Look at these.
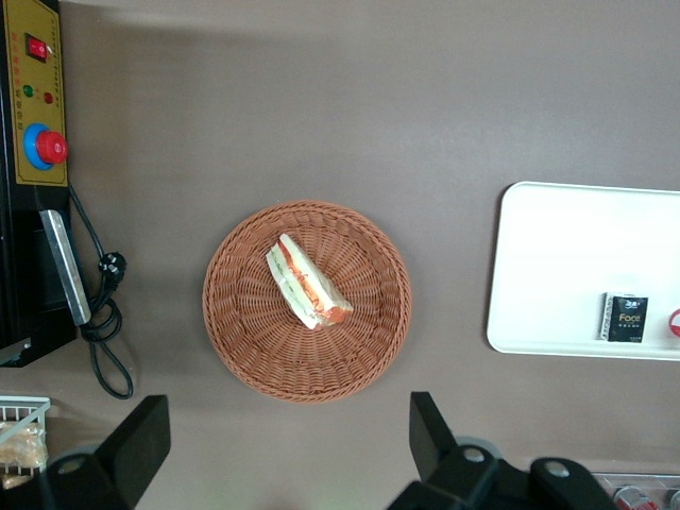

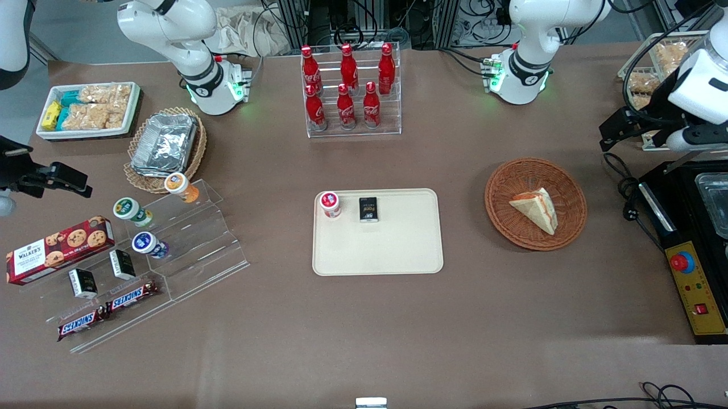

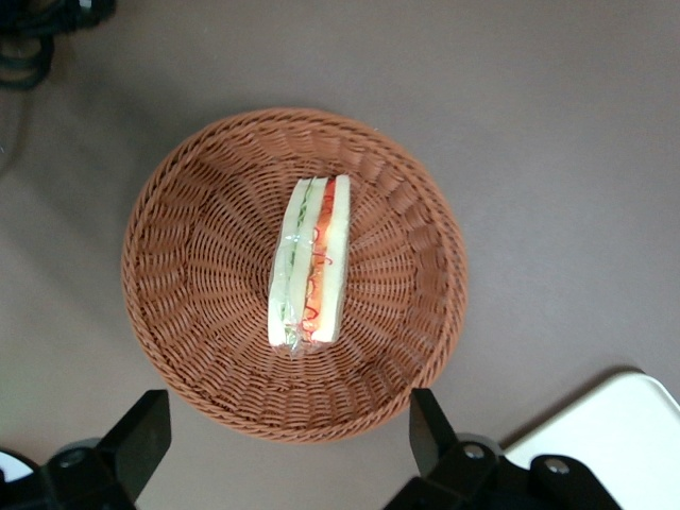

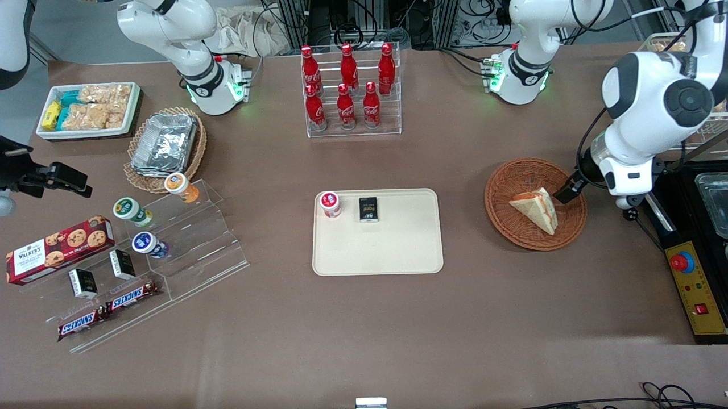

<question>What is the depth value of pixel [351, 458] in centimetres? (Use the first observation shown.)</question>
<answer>67.7</answer>
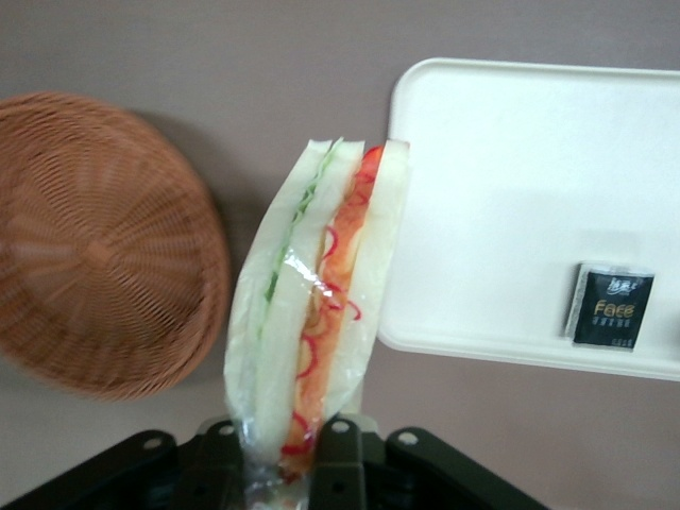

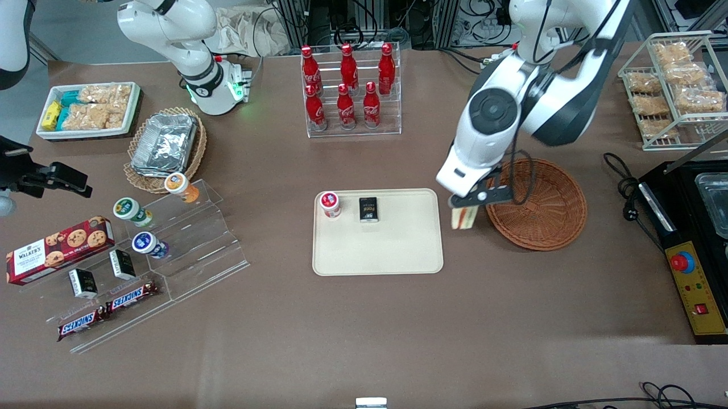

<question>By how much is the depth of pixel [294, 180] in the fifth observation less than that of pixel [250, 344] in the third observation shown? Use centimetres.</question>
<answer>22.8</answer>
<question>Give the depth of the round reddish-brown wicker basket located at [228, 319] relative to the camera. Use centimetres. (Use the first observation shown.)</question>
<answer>60.5</answer>
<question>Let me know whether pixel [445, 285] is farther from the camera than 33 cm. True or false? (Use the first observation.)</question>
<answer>True.</answer>
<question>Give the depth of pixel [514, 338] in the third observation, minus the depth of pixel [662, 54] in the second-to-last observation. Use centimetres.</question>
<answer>7.8</answer>
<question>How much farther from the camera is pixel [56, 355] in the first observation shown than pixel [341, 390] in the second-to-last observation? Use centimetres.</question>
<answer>51.7</answer>
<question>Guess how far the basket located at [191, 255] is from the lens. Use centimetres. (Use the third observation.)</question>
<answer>38.4</answer>
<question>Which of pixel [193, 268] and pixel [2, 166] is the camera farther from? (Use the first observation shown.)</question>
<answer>pixel [193, 268]</answer>
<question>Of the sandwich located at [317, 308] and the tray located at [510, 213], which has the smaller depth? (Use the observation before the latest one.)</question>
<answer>sandwich</answer>
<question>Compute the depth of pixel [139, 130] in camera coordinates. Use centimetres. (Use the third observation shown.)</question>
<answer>38.0</answer>
